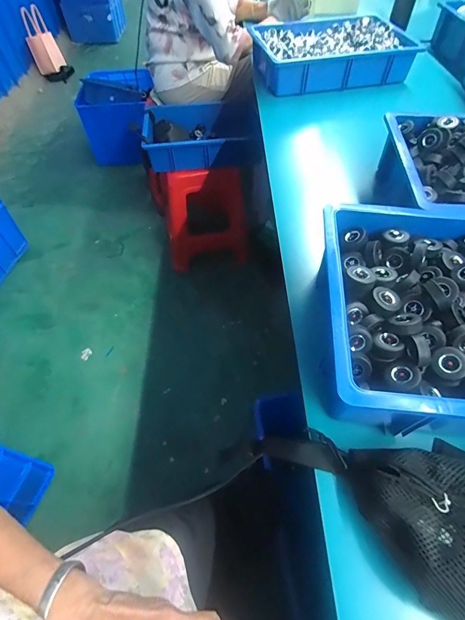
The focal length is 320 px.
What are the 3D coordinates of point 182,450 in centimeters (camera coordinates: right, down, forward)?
(-16.4, 45.9, 105.2)

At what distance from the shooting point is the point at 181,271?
1493 mm

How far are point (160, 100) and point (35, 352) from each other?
1169 mm

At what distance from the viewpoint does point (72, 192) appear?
1.842 m

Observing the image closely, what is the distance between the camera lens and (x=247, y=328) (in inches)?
51.38

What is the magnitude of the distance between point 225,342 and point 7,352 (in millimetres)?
848

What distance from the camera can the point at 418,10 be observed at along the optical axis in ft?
5.026

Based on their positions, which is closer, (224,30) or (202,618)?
(202,618)

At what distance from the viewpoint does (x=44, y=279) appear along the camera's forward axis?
146.2 cm

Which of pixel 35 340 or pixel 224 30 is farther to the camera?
pixel 35 340

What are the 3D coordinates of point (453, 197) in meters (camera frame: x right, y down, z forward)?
(0.354, -0.179, 0.515)

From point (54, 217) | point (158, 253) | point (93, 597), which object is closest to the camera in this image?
point (93, 597)

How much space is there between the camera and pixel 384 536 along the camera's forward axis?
316 mm

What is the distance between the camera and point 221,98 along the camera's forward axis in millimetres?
1288

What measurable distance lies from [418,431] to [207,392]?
860 millimetres

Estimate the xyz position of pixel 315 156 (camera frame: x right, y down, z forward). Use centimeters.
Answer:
(28.0, -51.9, 108.9)

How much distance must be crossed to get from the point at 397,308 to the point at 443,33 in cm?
119.4

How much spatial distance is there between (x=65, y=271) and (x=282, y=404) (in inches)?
46.68

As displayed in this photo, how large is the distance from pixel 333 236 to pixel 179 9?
1156mm

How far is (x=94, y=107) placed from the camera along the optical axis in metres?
1.707

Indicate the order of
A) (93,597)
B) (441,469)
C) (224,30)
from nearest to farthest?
1. (93,597)
2. (441,469)
3. (224,30)

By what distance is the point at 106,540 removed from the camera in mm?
438

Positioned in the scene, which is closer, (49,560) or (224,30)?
(49,560)
